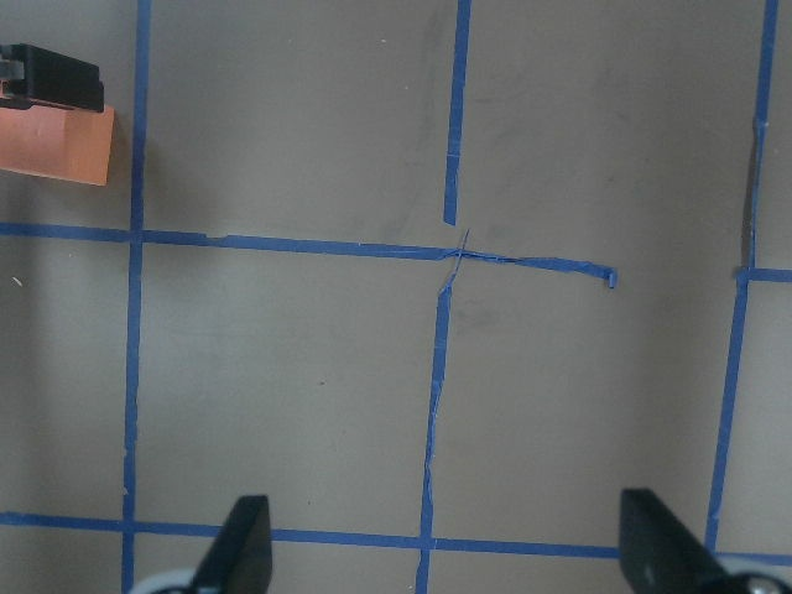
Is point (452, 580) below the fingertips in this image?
Yes.
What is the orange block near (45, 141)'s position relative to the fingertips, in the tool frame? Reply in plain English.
249 mm to the left, 139 mm up and 234 mm forward, gripper frame.
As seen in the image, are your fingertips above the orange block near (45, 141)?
No.
